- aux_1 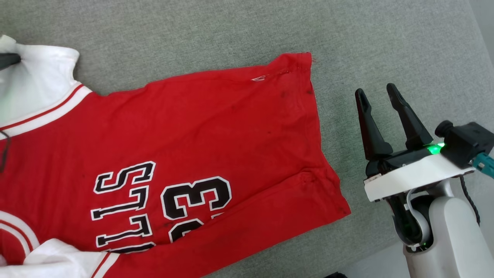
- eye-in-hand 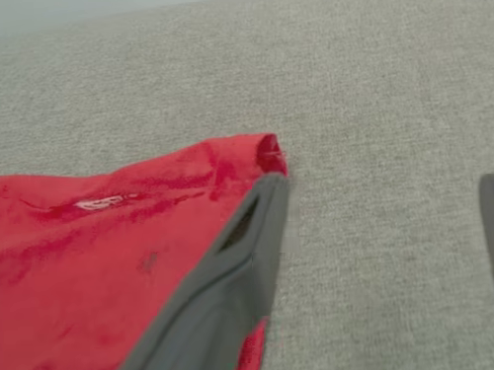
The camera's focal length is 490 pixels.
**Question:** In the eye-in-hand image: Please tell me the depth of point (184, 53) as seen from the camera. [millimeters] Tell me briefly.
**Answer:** Along the camera's viewing axis, point (184, 53) is 307 millimetres out.

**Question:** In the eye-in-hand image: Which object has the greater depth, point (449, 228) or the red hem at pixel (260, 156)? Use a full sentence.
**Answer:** Comparing the red hem at pixel (260, 156) and point (449, 228), the more distant object is the red hem at pixel (260, 156).

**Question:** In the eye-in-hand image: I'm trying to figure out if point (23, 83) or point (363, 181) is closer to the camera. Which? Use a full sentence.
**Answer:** Between point (363, 181) and point (23, 83), the nearer to the camera turns out to be point (363, 181).

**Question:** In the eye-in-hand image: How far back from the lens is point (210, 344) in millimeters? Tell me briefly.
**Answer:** The distance between the lens and point (210, 344) is 74 millimetres.

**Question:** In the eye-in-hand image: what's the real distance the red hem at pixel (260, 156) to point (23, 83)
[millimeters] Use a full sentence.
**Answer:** A string stretched from the red hem at pixel (260, 156) to point (23, 83) would measure 201 millimetres.

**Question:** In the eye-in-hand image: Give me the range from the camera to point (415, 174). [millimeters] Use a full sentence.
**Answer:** From where the picture was taken, point (415, 174) is about 187 millimetres away.

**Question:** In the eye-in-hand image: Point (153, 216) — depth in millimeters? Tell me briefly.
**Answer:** The distance from the camera to point (153, 216) is 205 millimetres.

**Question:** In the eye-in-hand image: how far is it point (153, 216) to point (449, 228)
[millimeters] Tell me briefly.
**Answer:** The 3D distance between point (153, 216) and point (449, 228) comes to 115 millimetres.

